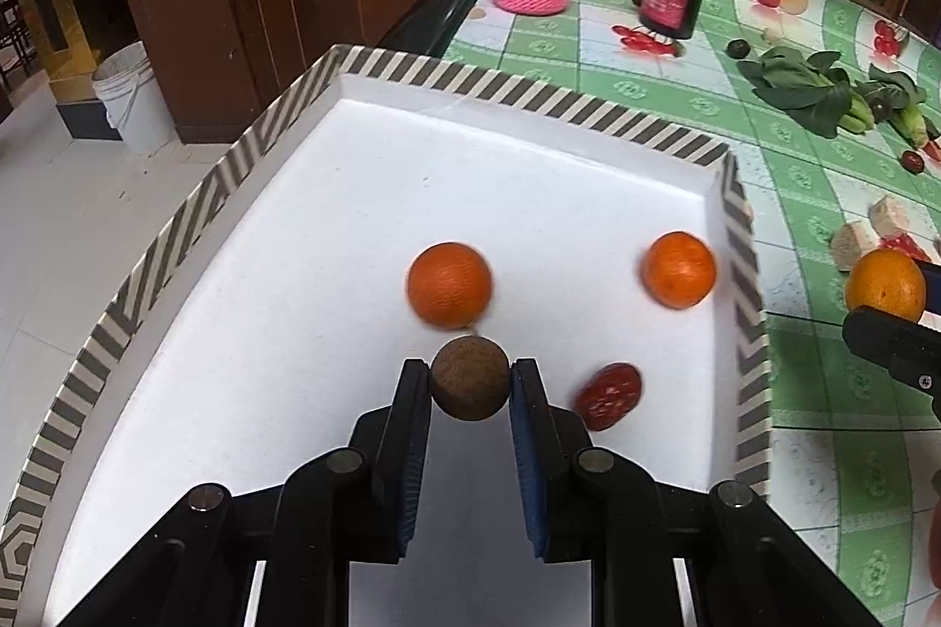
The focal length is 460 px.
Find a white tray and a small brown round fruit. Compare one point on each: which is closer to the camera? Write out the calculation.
White tray: at (311, 182), depth ≈ 21.2 cm
Small brown round fruit: at (470, 378), depth ≈ 10.9 cm
Compare the depths: 10.9 < 21.2
Answer: small brown round fruit
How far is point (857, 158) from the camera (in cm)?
27.6
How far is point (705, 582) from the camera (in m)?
0.054
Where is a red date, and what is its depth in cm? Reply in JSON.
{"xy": [607, 396], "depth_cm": 14.6}
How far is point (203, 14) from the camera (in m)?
1.045
